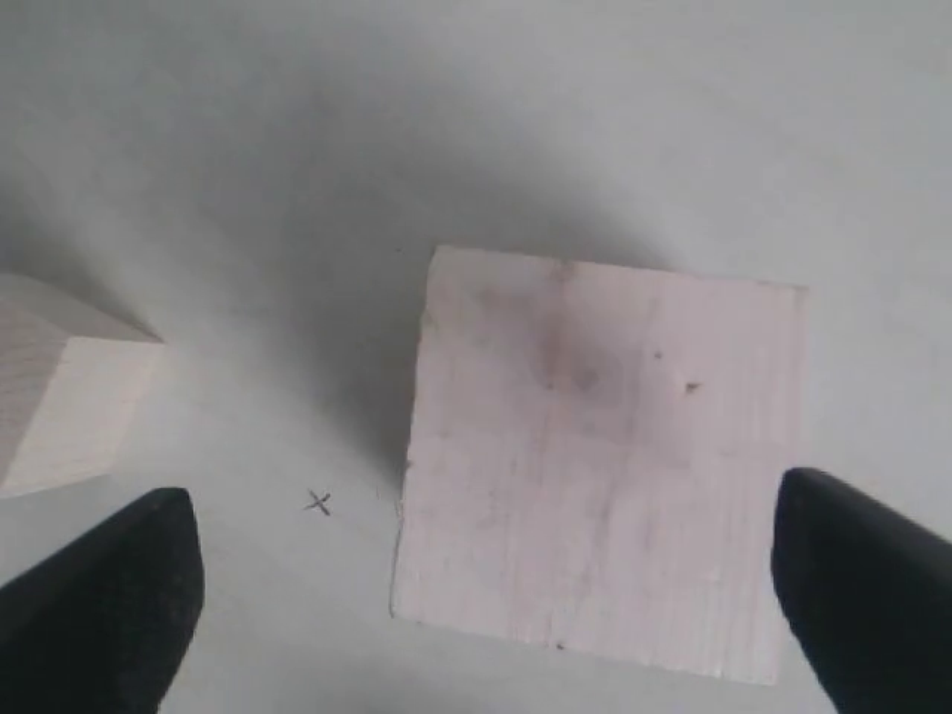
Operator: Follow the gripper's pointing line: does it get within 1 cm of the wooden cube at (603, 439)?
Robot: Nope.
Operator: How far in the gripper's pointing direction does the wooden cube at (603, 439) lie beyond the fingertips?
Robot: That'd be 2.7 cm.
